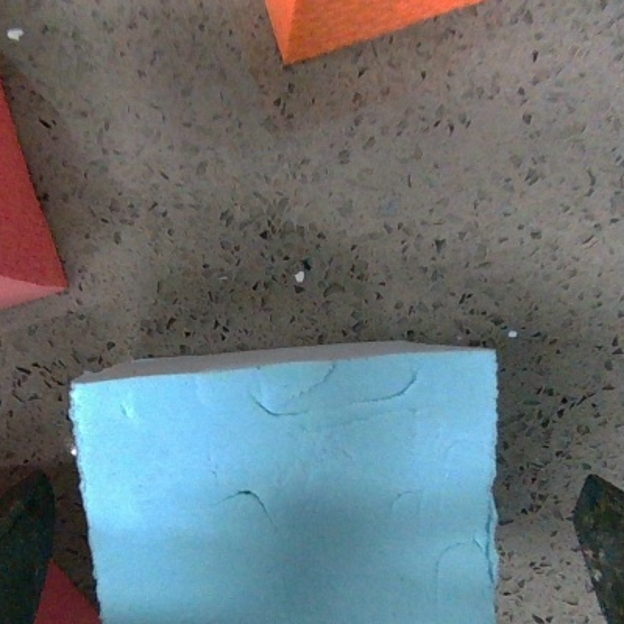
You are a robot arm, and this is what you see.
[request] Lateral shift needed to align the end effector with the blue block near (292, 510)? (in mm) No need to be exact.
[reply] Approximately 3 millimeters to the left.
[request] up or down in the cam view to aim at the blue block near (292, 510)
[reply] Up, toward the blue block near (292, 510).
